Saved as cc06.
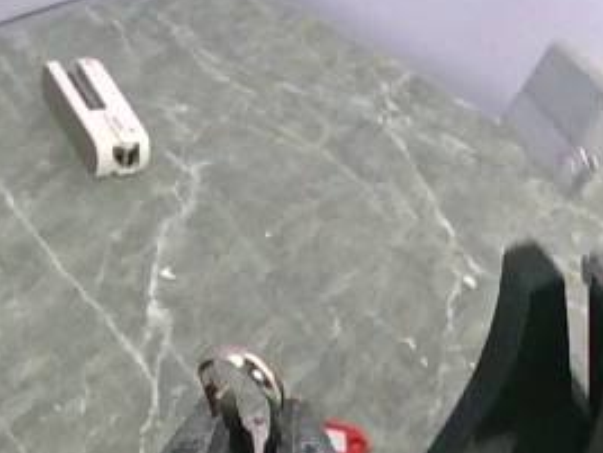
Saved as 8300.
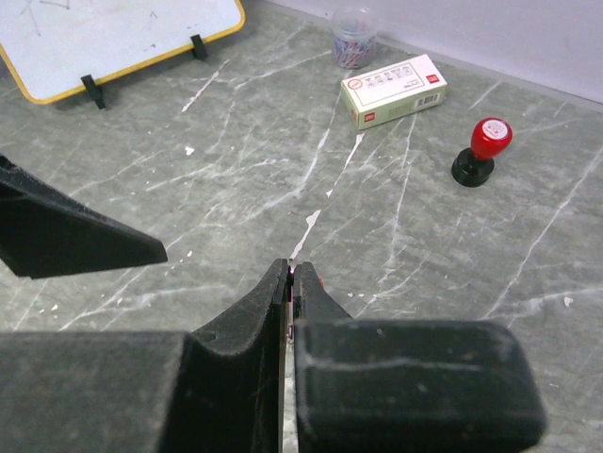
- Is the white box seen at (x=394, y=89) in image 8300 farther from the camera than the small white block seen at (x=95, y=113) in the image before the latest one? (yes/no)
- no
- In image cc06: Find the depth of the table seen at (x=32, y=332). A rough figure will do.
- 46 cm
